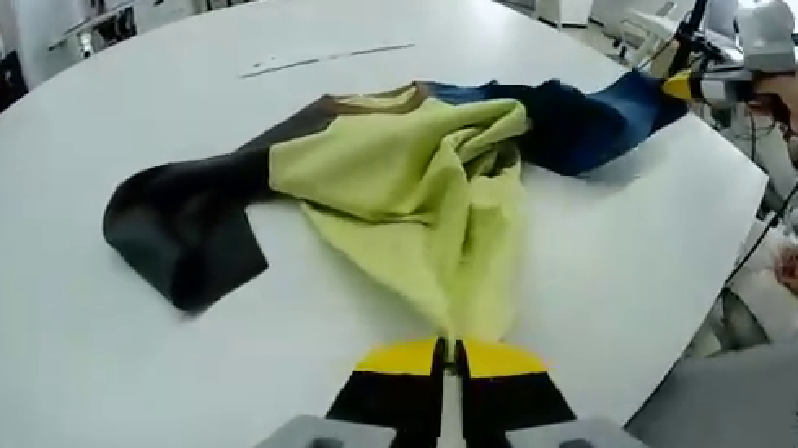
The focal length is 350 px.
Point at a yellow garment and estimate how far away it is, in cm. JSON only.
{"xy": [414, 193], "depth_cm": 27.1}
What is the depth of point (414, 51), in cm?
54.1
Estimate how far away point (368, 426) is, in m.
0.062
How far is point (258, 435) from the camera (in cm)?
13.8
